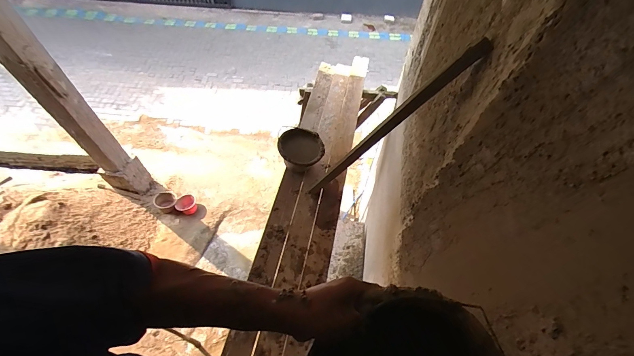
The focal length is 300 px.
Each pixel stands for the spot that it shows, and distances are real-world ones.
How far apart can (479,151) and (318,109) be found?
1.416 m

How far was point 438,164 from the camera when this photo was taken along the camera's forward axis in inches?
45.48

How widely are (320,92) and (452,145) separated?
51.41 inches

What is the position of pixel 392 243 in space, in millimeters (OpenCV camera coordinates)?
(396, 344, 1598)

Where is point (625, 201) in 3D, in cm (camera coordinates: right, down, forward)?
(37.6, 2.9, 37.2)

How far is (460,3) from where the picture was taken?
47.63 inches

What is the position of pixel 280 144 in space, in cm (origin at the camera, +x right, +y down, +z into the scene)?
(-19.7, -18.5, 166.7)

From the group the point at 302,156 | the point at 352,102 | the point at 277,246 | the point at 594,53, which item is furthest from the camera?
the point at 352,102

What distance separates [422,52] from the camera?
1.818 meters

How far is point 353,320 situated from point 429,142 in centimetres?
109.6

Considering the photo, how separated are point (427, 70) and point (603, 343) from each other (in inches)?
55.09

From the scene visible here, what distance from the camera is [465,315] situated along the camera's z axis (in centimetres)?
36.6

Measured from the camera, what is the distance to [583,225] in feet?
1.399

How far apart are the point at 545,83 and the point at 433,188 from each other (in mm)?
598

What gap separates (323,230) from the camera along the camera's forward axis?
1.545 metres

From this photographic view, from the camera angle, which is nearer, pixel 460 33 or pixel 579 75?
pixel 579 75

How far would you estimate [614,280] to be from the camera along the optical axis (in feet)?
1.218

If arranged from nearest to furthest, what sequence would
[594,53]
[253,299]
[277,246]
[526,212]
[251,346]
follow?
[253,299] → [594,53] → [526,212] → [251,346] → [277,246]

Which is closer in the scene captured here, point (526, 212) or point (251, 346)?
point (526, 212)

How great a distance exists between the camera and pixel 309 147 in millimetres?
1677

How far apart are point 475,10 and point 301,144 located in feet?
3.214

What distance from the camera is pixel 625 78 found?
1.298ft

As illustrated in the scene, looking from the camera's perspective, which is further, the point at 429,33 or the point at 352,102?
the point at 352,102
